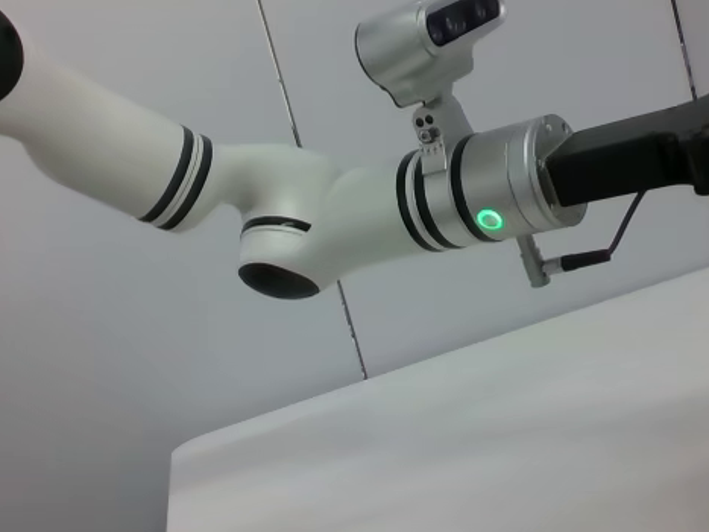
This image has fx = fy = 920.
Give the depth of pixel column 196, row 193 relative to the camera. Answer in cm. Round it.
Maybe 54 cm.

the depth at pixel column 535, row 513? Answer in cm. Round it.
About 51 cm.

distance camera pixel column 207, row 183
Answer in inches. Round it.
I'd estimate 21 in.

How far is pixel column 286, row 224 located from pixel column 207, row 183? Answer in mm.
roughly 52 mm

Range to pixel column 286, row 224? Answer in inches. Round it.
Somewhere near 21 in.

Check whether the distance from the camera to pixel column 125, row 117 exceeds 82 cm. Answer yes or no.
no

